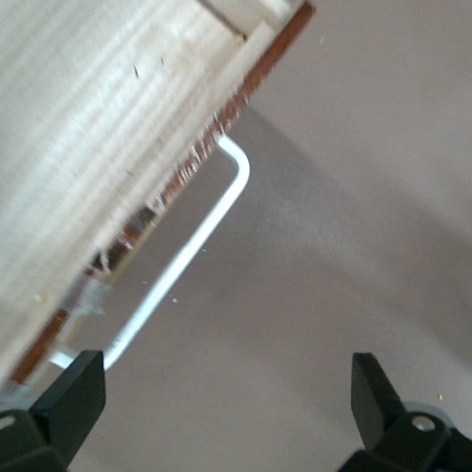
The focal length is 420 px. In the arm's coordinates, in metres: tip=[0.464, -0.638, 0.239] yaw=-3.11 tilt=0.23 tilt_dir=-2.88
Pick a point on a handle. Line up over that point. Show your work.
Handle: pixel (160, 289)
Going straight down, the gripper lands at: (187, 273)
Error right in the picture ≈ -0.025 m
Error up in the picture ≈ -0.014 m
Picture right, in the arm's axes = (cos(yaw), sin(yaw)) = (cos(-3.11), sin(-3.11)) = (-1.000, -0.032)
Picture up, in the arm's axes = (-sin(yaw), cos(yaw)) = (0.032, -1.000)
Move = error right × picture right + error up × picture up = -0.025 × (-1.000, -0.032) + (-0.014) × (0.032, -1.000) = (0.025, 0.015) m
Goal = tip + move = (0.464, -0.638) + (0.025, 0.015) = (0.489, -0.623) m
Length of the move = √(0.025² + 0.015²) = 0.029 m
Lined up to begin with (within 0.02 m)? 0.029 ≥ 0.02, so no
